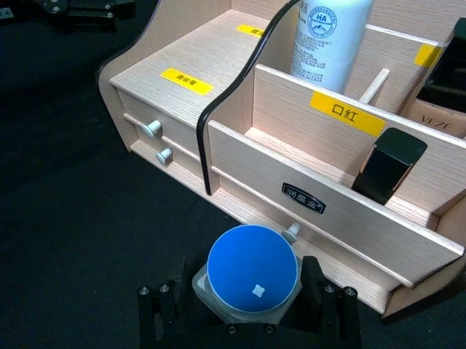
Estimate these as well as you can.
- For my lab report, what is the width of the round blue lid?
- 2 inches.
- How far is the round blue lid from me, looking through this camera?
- 7 inches.
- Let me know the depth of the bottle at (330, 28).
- 7 inches.
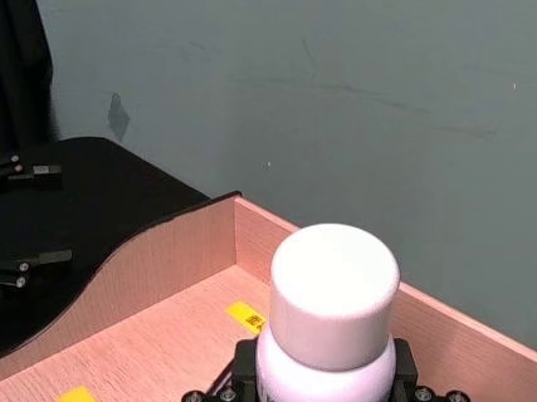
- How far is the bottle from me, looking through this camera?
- 5 inches.
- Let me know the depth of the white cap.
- 5 inches.
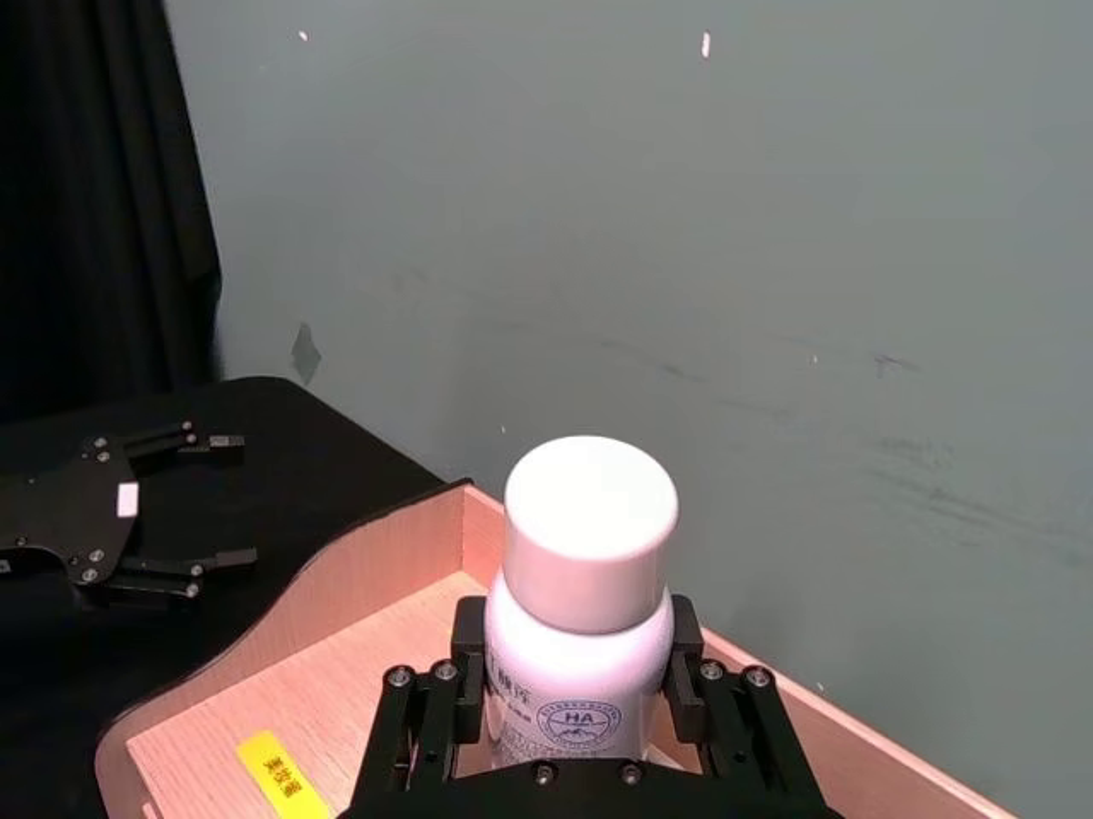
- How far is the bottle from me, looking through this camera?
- 5 inches.
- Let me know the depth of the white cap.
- 5 inches.
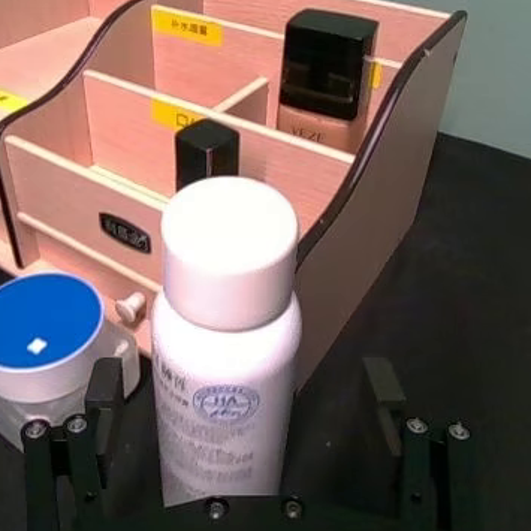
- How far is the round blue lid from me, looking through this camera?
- 9 inches.
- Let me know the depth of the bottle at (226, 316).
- 6 inches.
